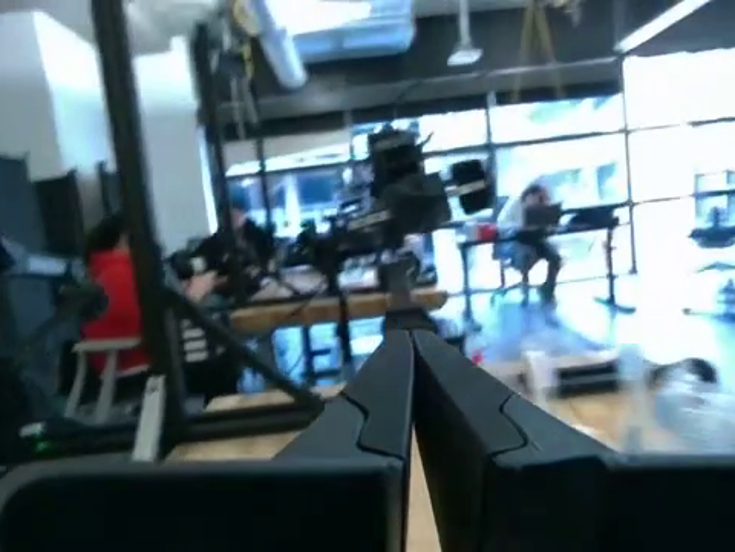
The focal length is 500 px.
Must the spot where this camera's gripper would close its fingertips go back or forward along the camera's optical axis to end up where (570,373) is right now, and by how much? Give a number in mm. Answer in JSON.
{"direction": "forward", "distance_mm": 654}

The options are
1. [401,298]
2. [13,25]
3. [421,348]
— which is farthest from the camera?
[13,25]

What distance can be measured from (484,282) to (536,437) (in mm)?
4344

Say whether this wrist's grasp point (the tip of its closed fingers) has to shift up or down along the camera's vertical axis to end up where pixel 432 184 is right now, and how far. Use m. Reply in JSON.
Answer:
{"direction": "up", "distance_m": 0.117}

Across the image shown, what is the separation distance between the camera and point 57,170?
3473 mm

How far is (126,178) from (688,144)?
4.780 meters

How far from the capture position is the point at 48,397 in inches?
30.68

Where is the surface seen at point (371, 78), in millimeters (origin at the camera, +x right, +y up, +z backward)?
(35, 1657, -4186)

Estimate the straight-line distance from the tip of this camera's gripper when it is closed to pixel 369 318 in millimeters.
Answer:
1593

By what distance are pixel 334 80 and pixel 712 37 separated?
3.143m

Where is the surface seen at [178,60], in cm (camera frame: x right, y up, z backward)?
(-137.3, 156.5, -360.8)

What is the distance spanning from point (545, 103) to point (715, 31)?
1.464 m

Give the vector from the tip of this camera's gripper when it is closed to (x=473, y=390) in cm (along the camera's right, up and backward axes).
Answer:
(0.5, 0.0, 3.3)

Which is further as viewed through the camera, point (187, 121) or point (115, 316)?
point (187, 121)

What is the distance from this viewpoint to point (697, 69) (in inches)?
159.20

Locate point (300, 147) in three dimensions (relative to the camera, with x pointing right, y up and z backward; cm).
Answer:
(-55.8, 107.8, -420.6)

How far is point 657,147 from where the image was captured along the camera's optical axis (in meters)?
4.239

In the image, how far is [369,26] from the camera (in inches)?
151.49

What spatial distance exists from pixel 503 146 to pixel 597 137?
2.649ft

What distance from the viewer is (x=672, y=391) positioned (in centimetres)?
29.3

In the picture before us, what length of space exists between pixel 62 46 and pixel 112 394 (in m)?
2.929

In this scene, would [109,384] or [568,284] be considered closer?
[109,384]

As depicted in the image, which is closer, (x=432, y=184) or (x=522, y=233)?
(x=432, y=184)

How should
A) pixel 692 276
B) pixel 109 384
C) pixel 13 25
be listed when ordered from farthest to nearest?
pixel 692 276, pixel 13 25, pixel 109 384

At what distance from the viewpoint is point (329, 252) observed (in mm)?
1794

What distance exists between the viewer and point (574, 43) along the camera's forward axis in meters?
4.143

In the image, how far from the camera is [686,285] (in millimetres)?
4107
